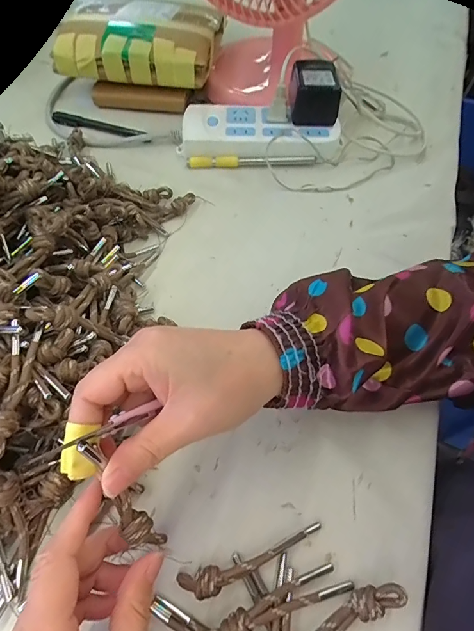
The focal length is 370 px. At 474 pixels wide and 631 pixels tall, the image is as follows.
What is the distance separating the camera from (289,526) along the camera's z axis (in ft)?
0.814

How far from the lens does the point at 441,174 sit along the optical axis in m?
0.440

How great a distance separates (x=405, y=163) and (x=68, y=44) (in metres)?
0.428

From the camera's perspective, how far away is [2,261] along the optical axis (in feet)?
0.977

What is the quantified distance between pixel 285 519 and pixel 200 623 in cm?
7.6

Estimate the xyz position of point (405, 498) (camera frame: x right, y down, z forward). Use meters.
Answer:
(0.113, 0.124, 0.252)

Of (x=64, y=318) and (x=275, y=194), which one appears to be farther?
(x=275, y=194)

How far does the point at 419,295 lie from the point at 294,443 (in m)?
0.137

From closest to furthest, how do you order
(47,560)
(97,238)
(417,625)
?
(47,560) < (417,625) < (97,238)

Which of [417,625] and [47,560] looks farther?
[417,625]

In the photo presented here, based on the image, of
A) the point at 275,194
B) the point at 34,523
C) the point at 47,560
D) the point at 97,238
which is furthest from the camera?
the point at 275,194

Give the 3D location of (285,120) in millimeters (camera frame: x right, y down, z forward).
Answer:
(57, -231, 443)

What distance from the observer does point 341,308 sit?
0.213m

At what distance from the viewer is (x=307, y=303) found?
22.7cm

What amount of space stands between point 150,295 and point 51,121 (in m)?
0.320

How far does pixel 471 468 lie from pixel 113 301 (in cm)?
28.8

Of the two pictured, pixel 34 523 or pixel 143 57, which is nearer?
pixel 34 523

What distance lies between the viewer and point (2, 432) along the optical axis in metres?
0.208

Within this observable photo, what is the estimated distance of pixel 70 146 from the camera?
44.2cm

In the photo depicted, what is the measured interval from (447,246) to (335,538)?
0.979ft

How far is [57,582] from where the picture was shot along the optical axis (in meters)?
0.163

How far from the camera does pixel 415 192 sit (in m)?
0.414

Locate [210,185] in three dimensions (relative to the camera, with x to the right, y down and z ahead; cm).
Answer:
(-3.0, -14.6, 42.0)
